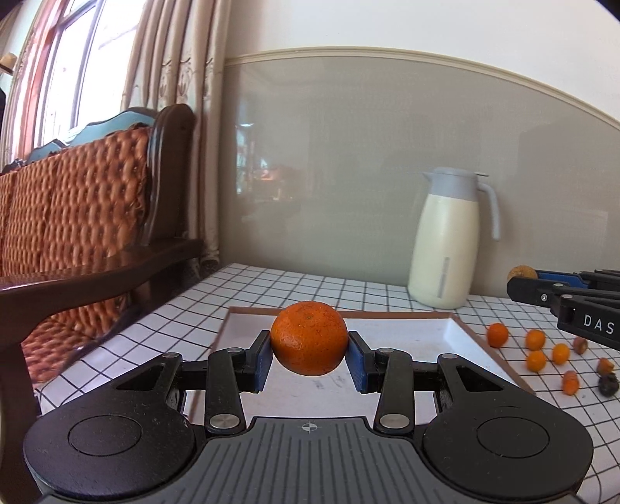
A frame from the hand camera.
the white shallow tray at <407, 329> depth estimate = 16.2 inches.
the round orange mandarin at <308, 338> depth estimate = 4.9 inches.
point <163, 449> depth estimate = 1.8 inches.
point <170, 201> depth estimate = 24.4 inches.
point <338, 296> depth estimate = 22.5 inches.
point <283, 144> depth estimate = 26.2 inches.
